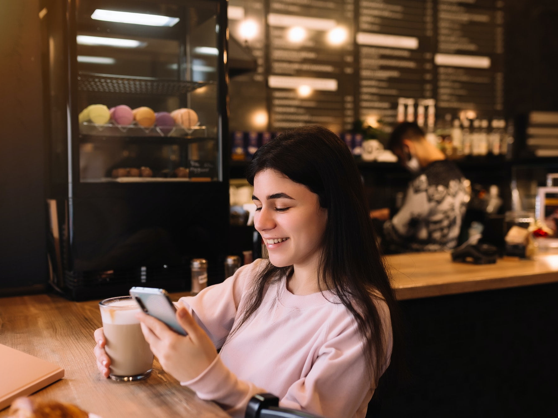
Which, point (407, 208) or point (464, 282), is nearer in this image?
point (464, 282)

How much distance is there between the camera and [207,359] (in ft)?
3.13

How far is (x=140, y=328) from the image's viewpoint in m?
1.11

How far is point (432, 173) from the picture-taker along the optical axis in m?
3.25

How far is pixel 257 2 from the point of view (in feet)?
14.0

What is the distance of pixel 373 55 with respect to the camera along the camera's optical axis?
4748 mm

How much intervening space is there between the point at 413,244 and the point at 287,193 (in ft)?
7.81

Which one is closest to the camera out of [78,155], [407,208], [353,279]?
[353,279]

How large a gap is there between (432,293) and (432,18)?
12.3ft

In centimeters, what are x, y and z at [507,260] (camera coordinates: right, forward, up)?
(120, 269, -27)

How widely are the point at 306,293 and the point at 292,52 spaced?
3488mm

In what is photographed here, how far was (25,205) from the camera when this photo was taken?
2.12 m

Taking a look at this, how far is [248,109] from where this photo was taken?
4.26 meters

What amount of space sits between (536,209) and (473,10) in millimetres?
2548

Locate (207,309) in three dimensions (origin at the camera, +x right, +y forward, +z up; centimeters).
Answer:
(-19, 139, -27)

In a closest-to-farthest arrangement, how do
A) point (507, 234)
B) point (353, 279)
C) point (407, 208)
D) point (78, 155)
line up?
point (353, 279)
point (78, 155)
point (507, 234)
point (407, 208)

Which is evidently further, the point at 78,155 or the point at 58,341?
the point at 78,155

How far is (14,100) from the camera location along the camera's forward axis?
81.8 inches

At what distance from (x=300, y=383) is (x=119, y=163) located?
4.48 ft

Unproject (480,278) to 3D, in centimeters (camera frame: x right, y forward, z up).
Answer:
(85, 218, -29)

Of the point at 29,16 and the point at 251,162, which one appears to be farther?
the point at 29,16

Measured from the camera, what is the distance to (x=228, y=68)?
2317mm

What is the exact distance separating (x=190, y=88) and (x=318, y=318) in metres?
1.38
